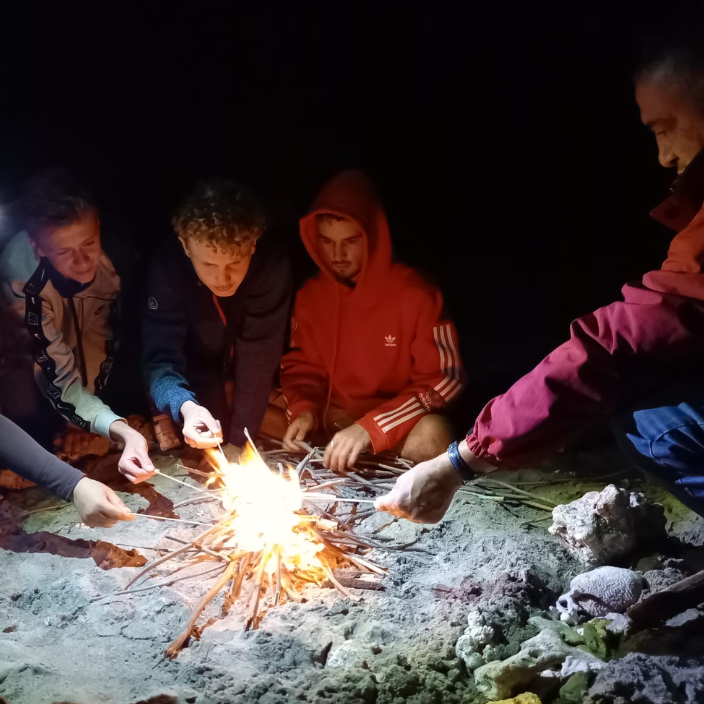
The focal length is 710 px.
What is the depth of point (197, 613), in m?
2.68
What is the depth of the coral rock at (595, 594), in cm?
264.5
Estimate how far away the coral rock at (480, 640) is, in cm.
244.5
